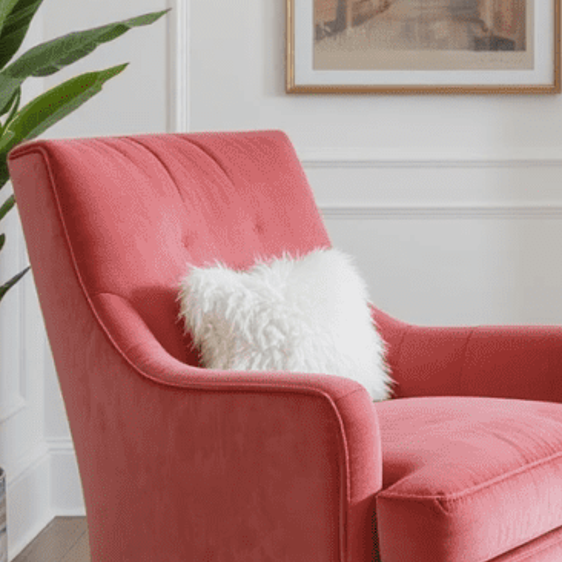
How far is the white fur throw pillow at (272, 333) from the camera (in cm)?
248.2
